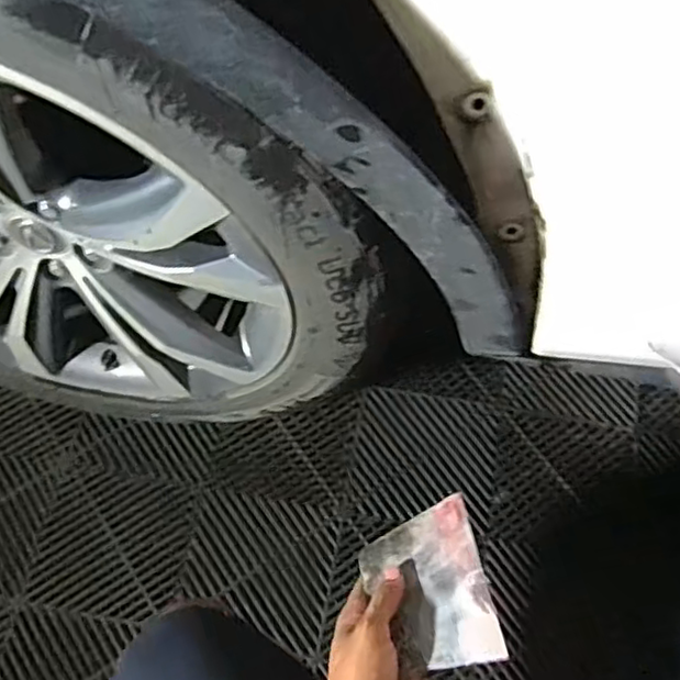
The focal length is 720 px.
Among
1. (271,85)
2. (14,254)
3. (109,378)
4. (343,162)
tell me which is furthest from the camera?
(109,378)

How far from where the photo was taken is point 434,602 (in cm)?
55.0

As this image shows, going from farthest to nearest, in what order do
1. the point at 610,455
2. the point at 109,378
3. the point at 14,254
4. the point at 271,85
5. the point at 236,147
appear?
the point at 610,455 → the point at 109,378 → the point at 14,254 → the point at 236,147 → the point at 271,85

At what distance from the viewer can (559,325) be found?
131.3 centimetres

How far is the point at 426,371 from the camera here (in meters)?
1.081

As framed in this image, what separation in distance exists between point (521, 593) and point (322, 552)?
278mm

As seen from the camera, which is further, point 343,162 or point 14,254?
point 14,254

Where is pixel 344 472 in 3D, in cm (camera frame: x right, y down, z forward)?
(0.7, 19.2, 101.9)

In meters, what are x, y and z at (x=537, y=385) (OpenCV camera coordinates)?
(0.297, 0.070, 1.086)

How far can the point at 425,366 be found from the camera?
1.083m

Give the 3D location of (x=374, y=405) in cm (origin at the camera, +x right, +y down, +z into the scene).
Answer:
(5.1, 10.0, 106.3)

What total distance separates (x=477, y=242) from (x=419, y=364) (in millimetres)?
608

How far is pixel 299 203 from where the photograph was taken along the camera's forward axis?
1.813 feet

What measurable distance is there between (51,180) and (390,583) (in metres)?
0.465

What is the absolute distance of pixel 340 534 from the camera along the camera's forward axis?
0.977m

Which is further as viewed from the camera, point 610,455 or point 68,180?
point 610,455

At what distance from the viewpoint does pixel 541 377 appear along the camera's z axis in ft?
3.579

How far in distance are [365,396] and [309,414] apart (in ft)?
0.290

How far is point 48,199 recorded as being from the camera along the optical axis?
683mm

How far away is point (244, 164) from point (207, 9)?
19.4 centimetres

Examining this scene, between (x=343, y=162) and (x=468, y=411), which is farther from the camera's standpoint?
(x=468, y=411)

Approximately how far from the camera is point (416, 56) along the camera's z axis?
0.396 metres

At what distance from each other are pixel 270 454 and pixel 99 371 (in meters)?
0.262
